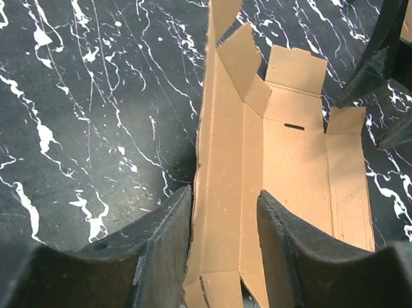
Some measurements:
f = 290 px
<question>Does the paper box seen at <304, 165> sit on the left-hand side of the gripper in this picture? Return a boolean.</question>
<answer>False</answer>
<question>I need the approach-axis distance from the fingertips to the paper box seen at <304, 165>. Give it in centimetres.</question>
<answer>Estimated 13.8 cm.</answer>
